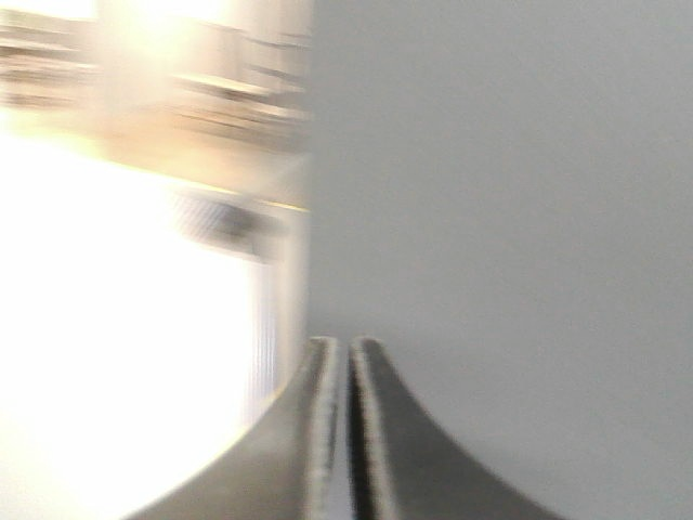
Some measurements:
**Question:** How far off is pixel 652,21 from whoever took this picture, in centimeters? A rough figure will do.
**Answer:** 26 centimeters.

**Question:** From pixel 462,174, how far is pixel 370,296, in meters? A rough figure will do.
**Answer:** 0.10 meters.

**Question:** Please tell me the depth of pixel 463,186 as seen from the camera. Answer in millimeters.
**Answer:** 276 millimeters.

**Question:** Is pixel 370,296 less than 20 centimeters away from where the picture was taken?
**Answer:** No.

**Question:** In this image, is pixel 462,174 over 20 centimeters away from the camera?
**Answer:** Yes.

